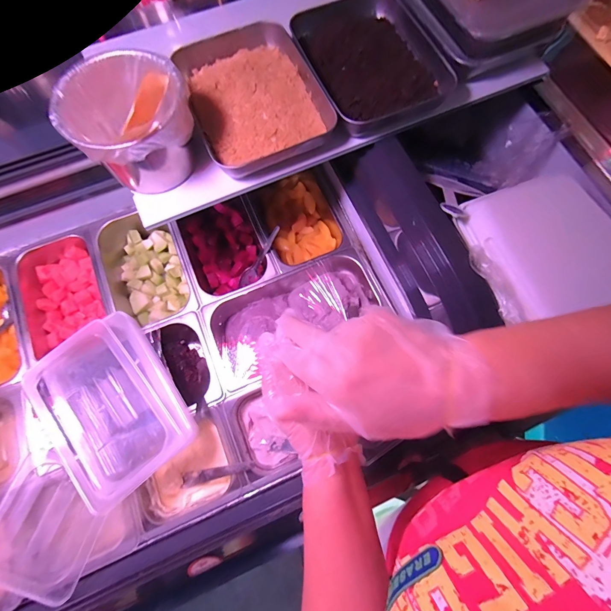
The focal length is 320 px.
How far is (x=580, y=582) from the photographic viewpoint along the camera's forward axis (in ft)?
0.628

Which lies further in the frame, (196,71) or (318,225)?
(318,225)

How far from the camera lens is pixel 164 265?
2.312ft

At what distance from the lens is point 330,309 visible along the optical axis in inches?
24.05

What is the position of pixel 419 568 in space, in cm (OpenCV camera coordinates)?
(8.7, 20.1, 24.2)

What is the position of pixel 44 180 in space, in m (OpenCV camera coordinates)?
(-0.475, -0.227, 0.576)

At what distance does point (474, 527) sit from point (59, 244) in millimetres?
842

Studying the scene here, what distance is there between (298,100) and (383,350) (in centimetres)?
46.0

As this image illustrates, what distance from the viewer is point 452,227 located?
0.472 meters

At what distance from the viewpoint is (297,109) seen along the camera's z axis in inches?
19.63

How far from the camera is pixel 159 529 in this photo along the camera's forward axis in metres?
0.508

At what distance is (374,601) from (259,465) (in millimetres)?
300

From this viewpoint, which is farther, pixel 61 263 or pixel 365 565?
pixel 61 263

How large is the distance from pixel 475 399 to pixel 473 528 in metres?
0.124

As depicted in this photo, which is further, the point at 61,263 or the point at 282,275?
the point at 61,263

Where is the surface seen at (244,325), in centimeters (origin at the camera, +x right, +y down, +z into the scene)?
(-12.3, 4.1, 64.1)

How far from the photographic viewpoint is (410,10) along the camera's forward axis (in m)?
0.521

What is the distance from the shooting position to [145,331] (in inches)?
22.91

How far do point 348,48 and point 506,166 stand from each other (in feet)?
1.266

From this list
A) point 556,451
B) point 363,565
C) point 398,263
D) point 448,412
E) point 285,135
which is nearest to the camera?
point 448,412

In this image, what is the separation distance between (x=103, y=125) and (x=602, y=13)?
4.362 feet

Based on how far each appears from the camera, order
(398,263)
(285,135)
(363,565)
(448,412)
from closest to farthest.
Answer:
1. (448,412)
2. (363,565)
3. (285,135)
4. (398,263)

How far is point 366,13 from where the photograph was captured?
542 millimetres
